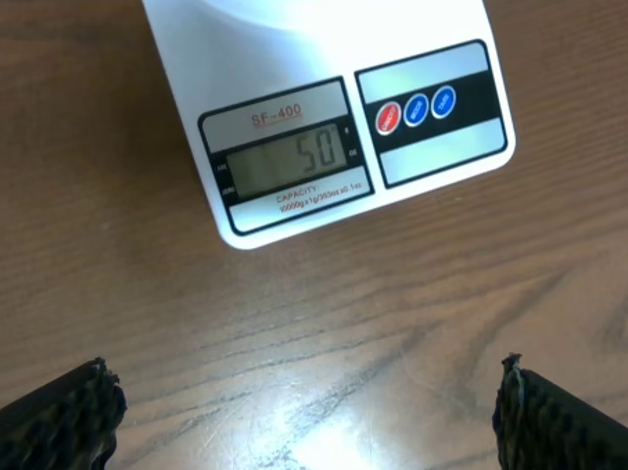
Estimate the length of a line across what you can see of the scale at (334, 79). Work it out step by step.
Physical size ≈ 15.1 cm
Edges: (182, 121), (487, 22)
Size in the image = √((487 - 182)² + (121 - 22)²) = 321 px
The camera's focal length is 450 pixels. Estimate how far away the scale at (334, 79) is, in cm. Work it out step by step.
Depth = focal length × physical size / size in the image = 450 × 15.1 / 321 = 21.2 cm
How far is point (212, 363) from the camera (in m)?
0.210
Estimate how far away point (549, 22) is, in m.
0.245
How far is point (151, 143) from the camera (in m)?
0.208
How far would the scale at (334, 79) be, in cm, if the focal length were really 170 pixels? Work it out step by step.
Depth = focal length × physical size / size in the image = 170 × 15.1 / 321 = 8.0 cm
